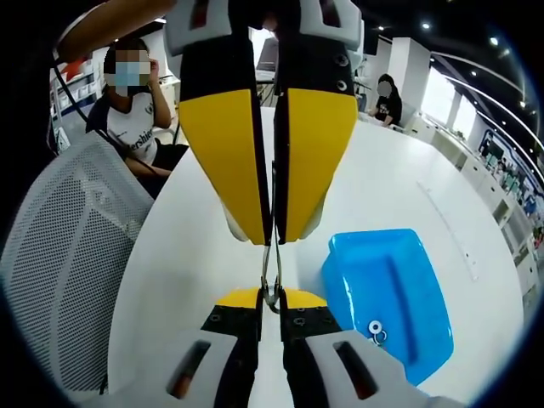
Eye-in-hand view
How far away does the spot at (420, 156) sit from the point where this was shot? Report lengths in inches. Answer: 19.8 inches
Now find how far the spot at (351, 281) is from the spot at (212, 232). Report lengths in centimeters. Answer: 17.5 centimeters
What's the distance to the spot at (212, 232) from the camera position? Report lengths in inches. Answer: 8.4 inches
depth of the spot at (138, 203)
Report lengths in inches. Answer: 8.5 inches
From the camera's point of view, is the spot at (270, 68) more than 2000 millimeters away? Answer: No
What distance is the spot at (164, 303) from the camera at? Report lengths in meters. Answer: 0.141 meters
